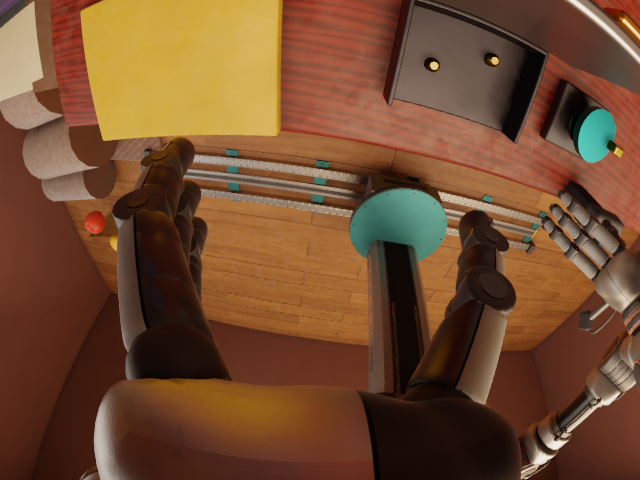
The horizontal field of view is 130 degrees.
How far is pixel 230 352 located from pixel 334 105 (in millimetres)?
2232

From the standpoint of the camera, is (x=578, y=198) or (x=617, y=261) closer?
(x=617, y=261)

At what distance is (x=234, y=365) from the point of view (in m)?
2.079

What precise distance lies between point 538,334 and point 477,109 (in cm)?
294.1

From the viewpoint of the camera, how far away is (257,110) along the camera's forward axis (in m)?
0.394

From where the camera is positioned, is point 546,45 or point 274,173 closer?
point 546,45

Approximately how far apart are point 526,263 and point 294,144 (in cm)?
166.5

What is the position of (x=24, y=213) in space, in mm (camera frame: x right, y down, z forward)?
(-2020, -181, 1169)

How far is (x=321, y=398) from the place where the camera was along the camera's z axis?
3.6 centimetres

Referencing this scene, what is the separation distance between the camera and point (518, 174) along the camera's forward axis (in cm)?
44.1

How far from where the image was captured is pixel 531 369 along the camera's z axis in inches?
87.72

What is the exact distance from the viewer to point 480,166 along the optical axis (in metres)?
0.445

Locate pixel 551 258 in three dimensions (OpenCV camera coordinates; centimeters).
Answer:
(161.7, 12.9, 151.3)

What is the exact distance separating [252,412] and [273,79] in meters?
0.420

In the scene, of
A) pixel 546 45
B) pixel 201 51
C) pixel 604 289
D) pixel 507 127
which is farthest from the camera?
pixel 507 127

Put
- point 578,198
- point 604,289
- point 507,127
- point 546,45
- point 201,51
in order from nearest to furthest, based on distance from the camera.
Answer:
point 546,45 < point 604,289 < point 201,51 < point 507,127 < point 578,198

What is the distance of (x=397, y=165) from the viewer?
1.244 metres

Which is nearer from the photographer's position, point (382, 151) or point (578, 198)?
point (578, 198)

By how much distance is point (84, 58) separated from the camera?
0.337 meters

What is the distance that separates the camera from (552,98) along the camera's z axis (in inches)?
13.02

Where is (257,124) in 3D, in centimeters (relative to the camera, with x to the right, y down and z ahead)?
(-9.8, -18.0, 41.0)

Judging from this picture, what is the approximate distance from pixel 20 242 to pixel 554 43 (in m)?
2.493

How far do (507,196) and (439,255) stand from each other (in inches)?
21.19
